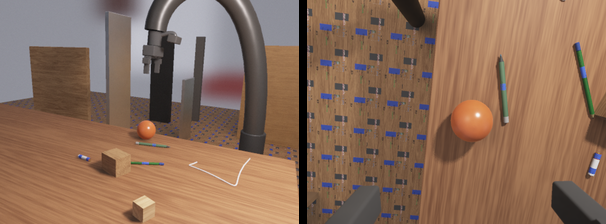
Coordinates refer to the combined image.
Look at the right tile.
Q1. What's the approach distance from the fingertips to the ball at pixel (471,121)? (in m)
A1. 0.165 meters.

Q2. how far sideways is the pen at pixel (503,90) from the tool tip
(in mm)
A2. 74 millimeters to the right, approximately.

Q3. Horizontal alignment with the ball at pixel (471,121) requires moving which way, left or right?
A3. Confirmed: right.

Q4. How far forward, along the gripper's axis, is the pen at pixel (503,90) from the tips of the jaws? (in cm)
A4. Still 22.3 centimeters.

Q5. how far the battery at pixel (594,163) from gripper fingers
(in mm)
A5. The fingertips are 354 millimeters from the battery at pixel (594,163).

